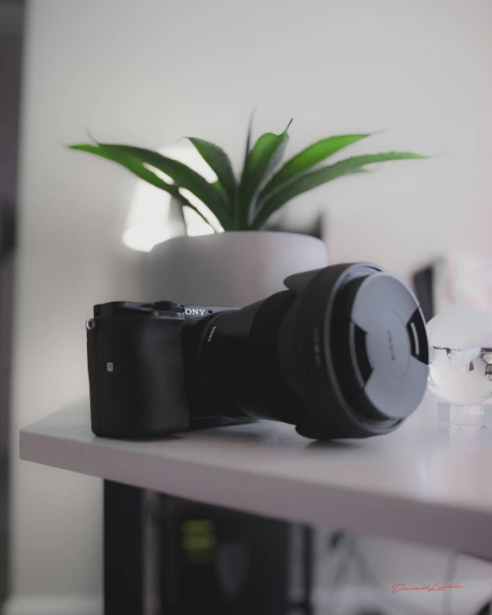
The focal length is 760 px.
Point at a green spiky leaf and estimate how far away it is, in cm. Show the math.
Pixel: (322, 179)
Opposite edges: (258, 208), (427, 156)
Apparent size = sqrt((427 - 258)^2 + (208 - 156)^2) = 177 px
Real size ≈ 13.1 cm
Depth = focal length * real size / apparent size = 760 * 13.1 / 177 = 56.2 cm
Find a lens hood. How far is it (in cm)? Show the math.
Pixel: (353, 351)
Opposite edges: (346, 265), (361, 437)
Apparent size = sqrt((361 - 346)^2 + (437 - 265)^2) = 173 px
Real size ≈ 7.3 cm
Depth = focal length * real size / apparent size = 760 * 7.3 / 173 = 32.1 cm
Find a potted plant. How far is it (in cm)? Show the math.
Pixel: (237, 213)
Opposite edges: (152, 249), (426, 156)
Apparent size = sqrt((426 - 152)^2 + (249 - 156)^2) = 289 px
Real size ≈ 21.1 cm
Depth = focal length * real size / apparent size = 760 * 21.1 / 289 = 55.5 cm
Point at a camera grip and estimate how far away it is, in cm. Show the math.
Pixel: (136, 377)
Opposite edges: (131, 316), (141, 437)
Apparent size = sqrt((141 - 131)^2 + (437 - 316)^2) = 121 px
Real size ≈ 5.7 cm
Depth = focal length * real size / apparent size = 760 * 5.7 / 121 = 35.8 cm
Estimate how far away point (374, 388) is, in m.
0.322
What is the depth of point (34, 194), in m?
0.685
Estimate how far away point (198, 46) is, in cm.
73.8
